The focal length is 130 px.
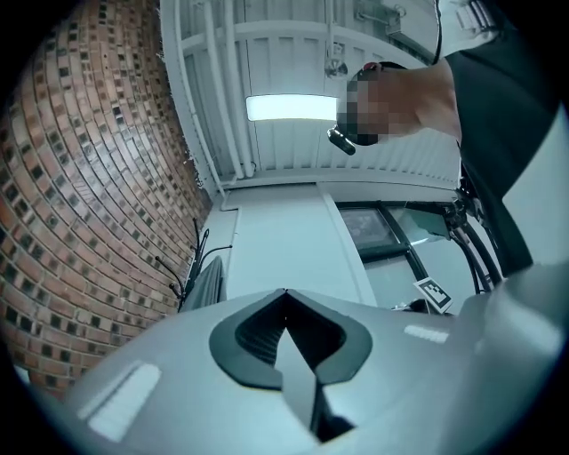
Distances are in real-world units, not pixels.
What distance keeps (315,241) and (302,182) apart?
931 mm

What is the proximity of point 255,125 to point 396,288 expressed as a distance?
2.334m

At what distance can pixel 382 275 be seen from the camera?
1199 mm

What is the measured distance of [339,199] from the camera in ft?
6.186

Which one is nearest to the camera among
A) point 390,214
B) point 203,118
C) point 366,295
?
point 366,295

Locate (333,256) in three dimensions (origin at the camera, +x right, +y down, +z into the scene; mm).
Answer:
(407, 238, 1015)

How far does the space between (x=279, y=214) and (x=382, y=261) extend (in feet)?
4.208

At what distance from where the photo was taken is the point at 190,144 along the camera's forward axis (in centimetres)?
100.4

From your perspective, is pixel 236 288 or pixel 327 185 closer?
pixel 236 288

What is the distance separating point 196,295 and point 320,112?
1.382m

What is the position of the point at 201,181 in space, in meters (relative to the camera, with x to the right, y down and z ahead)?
(-0.846, -0.468, 1.245)

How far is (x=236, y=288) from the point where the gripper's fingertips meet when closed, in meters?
0.920

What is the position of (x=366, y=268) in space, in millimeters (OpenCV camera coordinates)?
(900, 454, 1266)

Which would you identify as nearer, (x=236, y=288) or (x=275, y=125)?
(x=236, y=288)

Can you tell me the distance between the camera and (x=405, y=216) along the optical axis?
180.4cm

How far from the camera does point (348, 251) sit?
1.009 meters

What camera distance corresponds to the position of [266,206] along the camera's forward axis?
4.737ft

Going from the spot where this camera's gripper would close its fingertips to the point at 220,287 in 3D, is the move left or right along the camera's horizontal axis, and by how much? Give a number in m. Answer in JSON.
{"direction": "left", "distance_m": 0.231}

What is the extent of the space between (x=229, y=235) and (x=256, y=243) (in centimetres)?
27.6

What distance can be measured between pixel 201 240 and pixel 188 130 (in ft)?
3.463

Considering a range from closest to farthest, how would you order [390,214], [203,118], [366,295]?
[366,295], [203,118], [390,214]

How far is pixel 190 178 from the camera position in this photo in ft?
3.466

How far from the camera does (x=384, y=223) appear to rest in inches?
67.02

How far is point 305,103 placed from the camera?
0.819 metres

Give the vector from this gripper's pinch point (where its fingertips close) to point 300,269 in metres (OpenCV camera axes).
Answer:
(0.121, 0.266, 0.848)

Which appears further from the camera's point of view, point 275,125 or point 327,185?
point 327,185

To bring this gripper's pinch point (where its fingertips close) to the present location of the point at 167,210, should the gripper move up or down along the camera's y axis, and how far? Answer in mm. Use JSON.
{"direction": "up", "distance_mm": 168}
